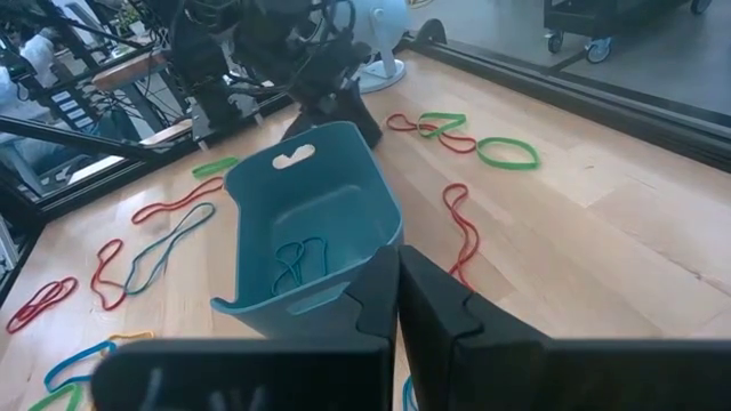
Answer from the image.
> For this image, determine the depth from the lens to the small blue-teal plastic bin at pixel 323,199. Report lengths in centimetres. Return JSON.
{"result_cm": 41.7}
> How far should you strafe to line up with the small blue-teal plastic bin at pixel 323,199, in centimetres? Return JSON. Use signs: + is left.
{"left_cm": 5.7}
